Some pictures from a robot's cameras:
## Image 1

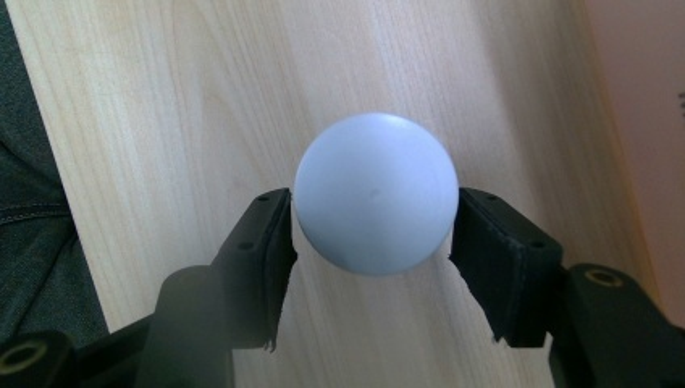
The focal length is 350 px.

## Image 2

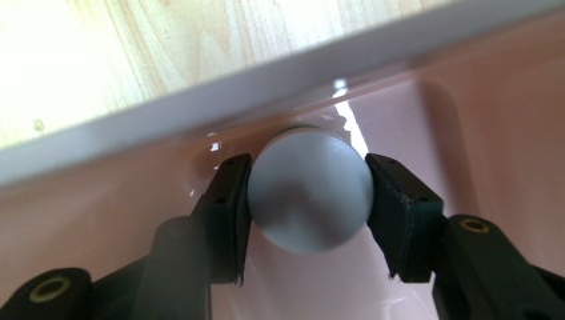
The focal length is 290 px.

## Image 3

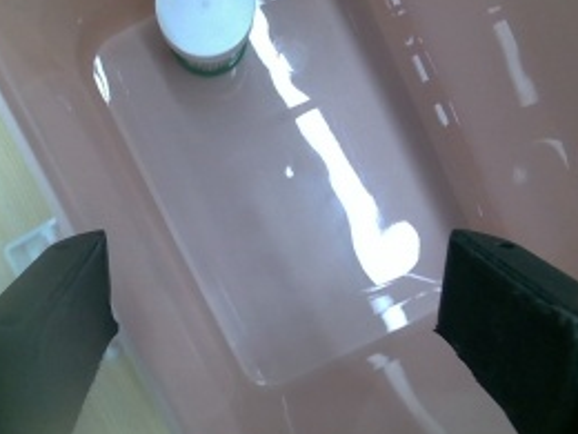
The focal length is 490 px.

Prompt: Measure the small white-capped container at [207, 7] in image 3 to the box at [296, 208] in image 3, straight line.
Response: Approximately 11.0 centimeters.

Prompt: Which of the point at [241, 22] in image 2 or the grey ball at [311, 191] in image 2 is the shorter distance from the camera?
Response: The grey ball at [311, 191] in image 2, it seems.

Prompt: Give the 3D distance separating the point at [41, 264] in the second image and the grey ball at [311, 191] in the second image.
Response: Around 17.4 centimeters, point to point.

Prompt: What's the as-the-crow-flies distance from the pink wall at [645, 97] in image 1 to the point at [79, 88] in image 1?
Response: Looks like 20.8 centimeters.

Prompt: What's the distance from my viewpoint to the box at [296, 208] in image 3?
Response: Estimated at 25.9 centimeters.

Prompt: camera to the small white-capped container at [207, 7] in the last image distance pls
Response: About 19.0 centimeters.

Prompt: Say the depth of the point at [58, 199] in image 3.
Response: It's 11.7 centimeters away.

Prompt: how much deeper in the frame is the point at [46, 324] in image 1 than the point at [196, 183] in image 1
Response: 8.5 centimeters.

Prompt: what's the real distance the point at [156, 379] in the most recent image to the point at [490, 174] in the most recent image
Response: They're about 18.8 centimeters apart.

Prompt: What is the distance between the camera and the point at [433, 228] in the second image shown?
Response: I'd say 7.2 centimeters.

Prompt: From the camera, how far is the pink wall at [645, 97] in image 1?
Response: I'd estimate 11.2 centimeters.

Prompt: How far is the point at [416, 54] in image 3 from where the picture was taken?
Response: It's 25.6 centimeters away.

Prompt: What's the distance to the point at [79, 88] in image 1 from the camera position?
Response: It's 14.3 centimeters away.

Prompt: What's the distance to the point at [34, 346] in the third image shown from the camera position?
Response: Its depth is about 6.2 centimeters.

